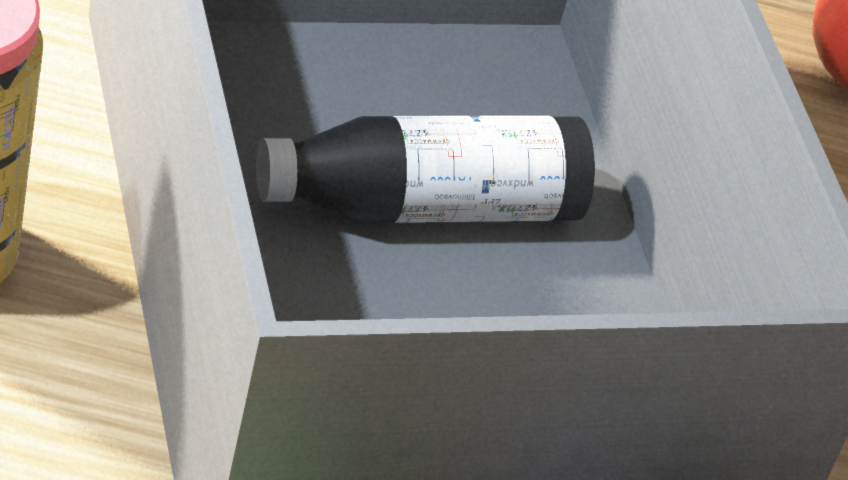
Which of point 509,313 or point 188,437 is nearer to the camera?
point 188,437

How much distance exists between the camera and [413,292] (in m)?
1.22

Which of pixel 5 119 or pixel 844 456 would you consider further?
pixel 844 456

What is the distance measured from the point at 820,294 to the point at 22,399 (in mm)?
348

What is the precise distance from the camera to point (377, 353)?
3.197ft

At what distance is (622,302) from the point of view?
124.7 cm

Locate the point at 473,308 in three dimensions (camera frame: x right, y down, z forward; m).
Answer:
(0.023, 0.032, 1.224)

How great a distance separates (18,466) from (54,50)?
0.27 m

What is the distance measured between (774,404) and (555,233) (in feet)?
0.81

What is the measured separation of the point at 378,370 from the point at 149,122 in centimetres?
23.4

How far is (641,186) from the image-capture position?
1.28 meters

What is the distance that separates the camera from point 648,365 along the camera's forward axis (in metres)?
1.01

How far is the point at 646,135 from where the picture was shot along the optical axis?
4.164ft

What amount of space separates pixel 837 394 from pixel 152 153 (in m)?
0.32

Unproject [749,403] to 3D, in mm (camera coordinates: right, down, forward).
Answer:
(131, 66, 1045)

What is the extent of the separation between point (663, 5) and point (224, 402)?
0.35 meters

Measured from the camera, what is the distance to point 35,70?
1.10 metres

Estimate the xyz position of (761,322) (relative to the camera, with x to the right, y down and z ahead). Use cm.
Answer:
(13.2, 3.2, 101.1)

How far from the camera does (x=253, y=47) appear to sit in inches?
52.28

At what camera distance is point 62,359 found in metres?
1.16
